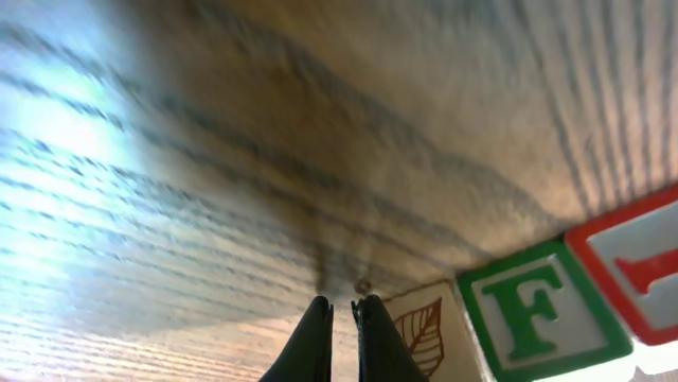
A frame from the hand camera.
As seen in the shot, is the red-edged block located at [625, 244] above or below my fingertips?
Above.

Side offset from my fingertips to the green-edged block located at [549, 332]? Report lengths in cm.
Right 4.9 cm.

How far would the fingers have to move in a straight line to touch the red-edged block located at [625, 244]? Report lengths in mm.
~72 mm.

